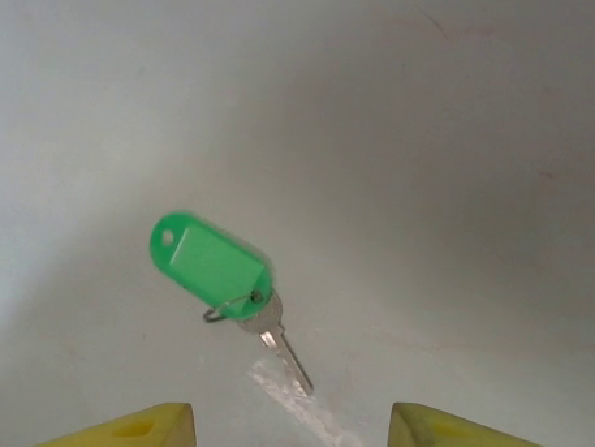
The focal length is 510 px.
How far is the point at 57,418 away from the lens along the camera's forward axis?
19.6 cm

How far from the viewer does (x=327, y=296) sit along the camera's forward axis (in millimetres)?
158

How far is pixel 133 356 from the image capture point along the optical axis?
183mm

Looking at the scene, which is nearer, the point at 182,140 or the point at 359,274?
the point at 359,274

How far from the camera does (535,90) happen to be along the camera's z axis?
13.8 centimetres

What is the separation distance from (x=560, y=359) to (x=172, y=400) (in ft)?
0.409

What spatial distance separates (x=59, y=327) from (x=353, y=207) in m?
0.125

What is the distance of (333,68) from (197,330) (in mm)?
96

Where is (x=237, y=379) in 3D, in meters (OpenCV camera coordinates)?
(-0.020, 0.052, 0.168)

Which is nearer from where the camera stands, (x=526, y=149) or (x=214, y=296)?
(x=526, y=149)

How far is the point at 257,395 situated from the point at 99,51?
5.30 inches

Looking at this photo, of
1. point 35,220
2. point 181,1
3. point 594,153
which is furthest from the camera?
point 35,220

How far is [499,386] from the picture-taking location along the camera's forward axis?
14.1 cm

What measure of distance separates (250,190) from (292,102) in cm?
3.1

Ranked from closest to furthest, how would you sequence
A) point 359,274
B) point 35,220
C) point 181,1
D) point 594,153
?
point 594,153, point 359,274, point 181,1, point 35,220

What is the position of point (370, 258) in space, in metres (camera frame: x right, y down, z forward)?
(0.022, 0.011, 0.153)

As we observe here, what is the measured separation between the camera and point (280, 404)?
0.536ft

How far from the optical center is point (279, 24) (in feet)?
0.533

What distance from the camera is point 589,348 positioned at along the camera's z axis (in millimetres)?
133

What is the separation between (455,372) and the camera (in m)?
0.145

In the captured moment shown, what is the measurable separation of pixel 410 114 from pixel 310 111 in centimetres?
3.0

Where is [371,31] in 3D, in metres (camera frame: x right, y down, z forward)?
(0.022, -0.056, 0.153)
